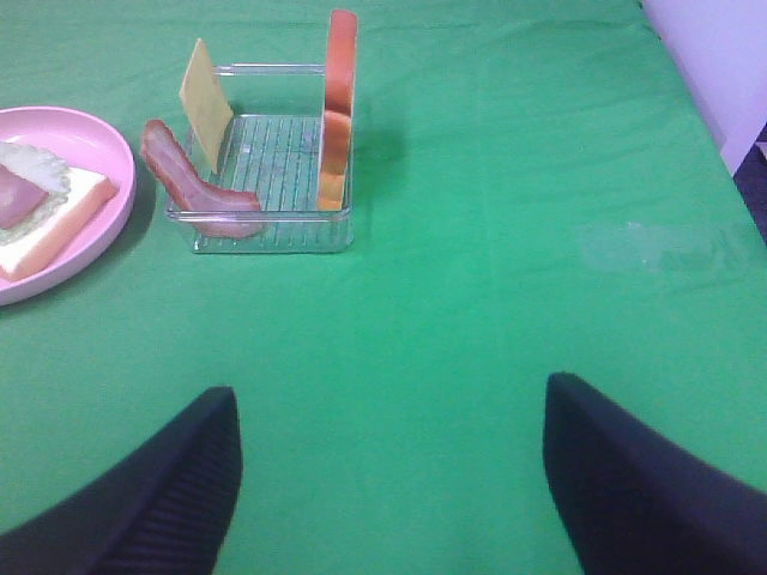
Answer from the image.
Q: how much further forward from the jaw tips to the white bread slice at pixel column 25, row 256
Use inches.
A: 12.3 in
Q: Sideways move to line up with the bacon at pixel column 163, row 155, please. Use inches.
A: 5.8 in left
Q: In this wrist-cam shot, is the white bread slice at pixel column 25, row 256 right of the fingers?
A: nope
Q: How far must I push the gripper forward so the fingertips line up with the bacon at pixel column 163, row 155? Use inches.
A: 12.9 in
